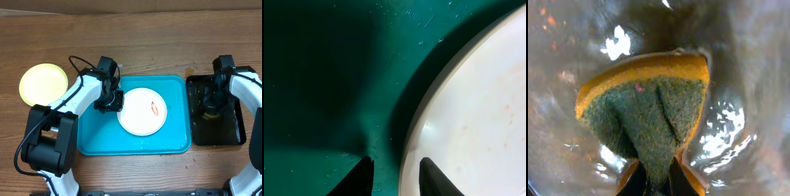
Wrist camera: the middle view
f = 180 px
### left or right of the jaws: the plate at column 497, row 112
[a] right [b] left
a

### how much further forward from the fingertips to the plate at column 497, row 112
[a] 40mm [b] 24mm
b

